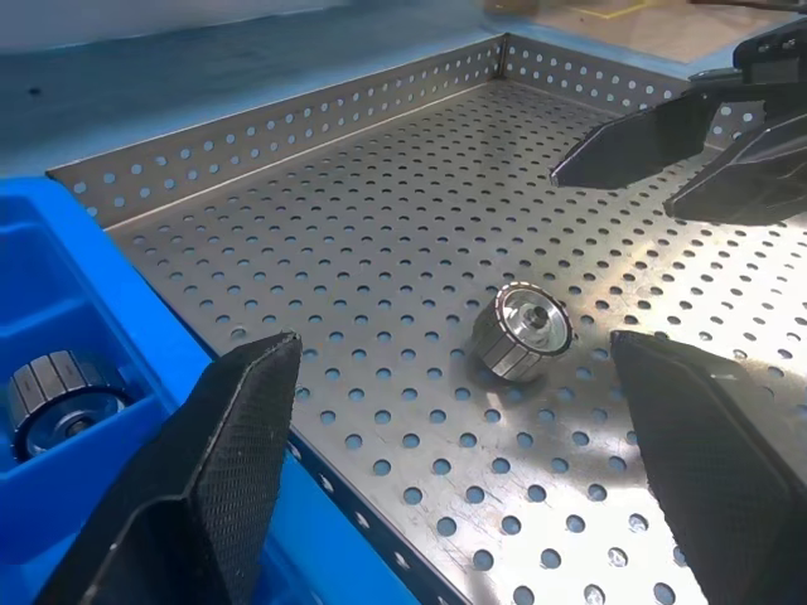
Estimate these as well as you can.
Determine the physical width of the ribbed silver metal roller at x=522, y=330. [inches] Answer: 1.6 inches
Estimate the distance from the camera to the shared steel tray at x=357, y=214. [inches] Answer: 11.6 inches
